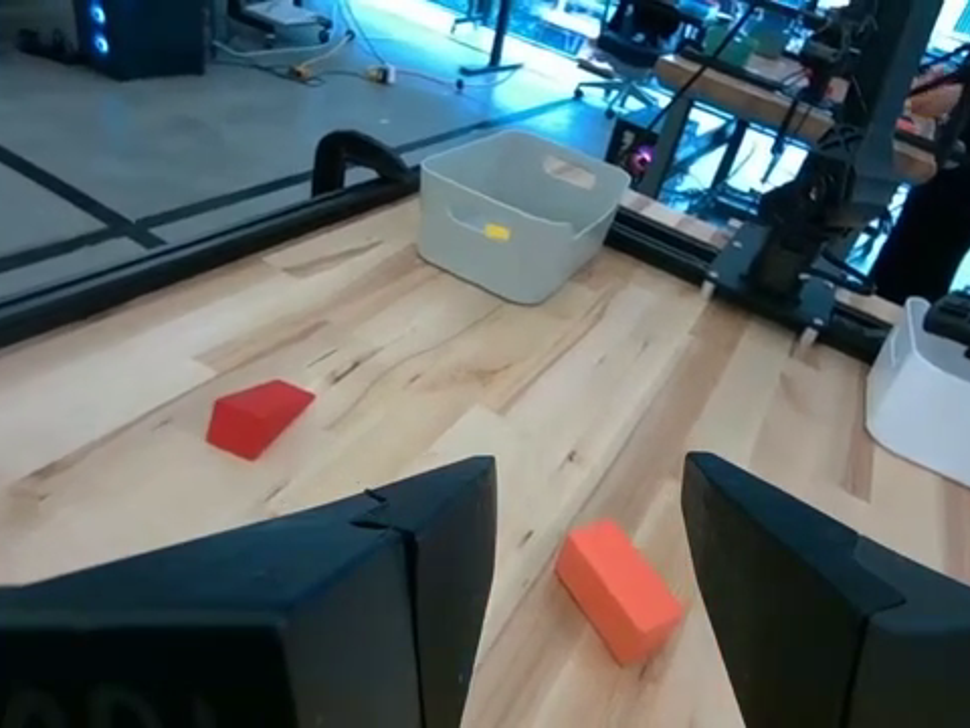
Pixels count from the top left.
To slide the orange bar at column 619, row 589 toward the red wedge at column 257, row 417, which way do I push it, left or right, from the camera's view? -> Left
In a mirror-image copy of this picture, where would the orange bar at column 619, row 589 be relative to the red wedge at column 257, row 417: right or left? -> Left
